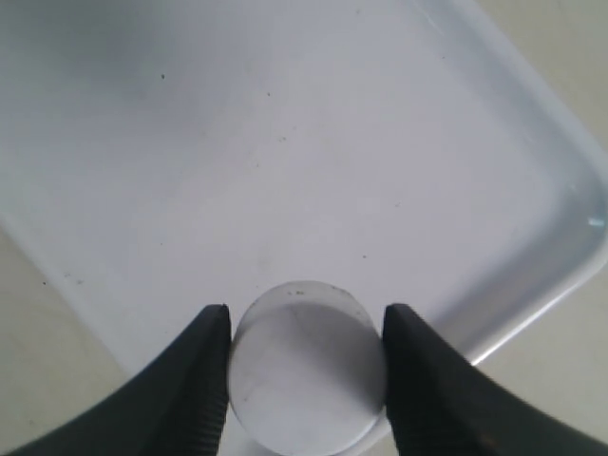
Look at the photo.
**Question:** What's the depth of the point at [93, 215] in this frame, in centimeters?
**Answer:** 20.5 cm

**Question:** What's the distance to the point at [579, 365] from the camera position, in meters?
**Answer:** 0.194 m

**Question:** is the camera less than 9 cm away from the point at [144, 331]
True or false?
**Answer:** False

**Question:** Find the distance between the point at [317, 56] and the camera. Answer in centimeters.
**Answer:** 18.9 cm

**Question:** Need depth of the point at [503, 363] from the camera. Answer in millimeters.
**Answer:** 197 mm

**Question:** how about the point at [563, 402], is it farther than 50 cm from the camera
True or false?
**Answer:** False

